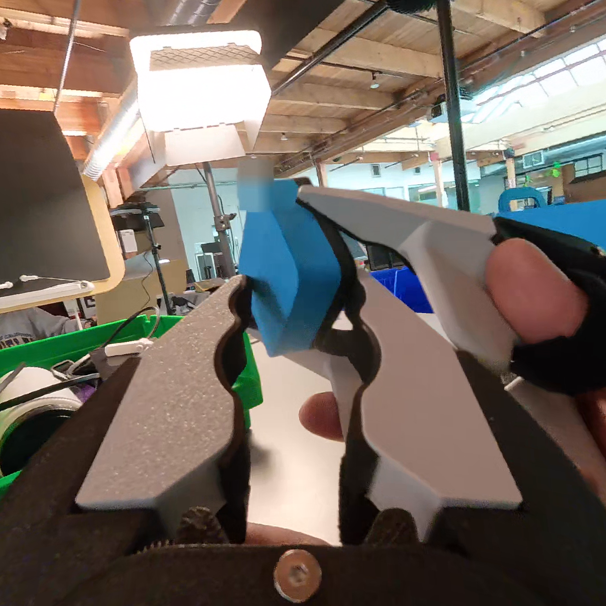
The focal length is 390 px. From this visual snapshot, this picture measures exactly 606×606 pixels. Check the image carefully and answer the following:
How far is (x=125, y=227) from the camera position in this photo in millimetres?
1802

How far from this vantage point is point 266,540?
20.9 cm

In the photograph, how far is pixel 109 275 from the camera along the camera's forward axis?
70.6 cm

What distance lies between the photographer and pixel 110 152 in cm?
498.0

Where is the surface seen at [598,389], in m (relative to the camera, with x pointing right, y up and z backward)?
(0.091, -0.027, -0.120)

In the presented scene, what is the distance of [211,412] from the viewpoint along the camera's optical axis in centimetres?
7.7

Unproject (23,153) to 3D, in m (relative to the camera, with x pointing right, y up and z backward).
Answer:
(-0.510, 0.268, -0.704)

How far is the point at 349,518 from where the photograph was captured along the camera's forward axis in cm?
21.0

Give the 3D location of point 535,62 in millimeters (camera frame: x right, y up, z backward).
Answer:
(2938, 3017, -5065)

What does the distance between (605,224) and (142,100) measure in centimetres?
80.6

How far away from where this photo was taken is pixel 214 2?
2.553 m

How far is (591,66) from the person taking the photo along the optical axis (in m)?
5.171

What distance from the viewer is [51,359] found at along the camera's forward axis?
48.1 cm
